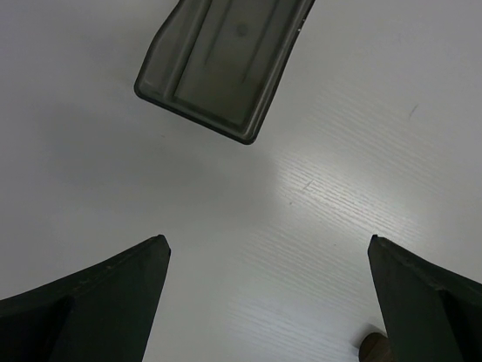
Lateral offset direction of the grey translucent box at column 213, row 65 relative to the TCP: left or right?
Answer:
Left.
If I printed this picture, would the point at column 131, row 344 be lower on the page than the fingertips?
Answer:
Yes.
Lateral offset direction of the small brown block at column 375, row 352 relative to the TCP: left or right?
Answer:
Right.
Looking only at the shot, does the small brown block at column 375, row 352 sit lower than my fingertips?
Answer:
Yes.
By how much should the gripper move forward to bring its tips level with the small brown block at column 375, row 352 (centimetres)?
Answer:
1.4 cm.
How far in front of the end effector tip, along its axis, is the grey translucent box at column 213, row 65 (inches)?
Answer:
6.8 in.
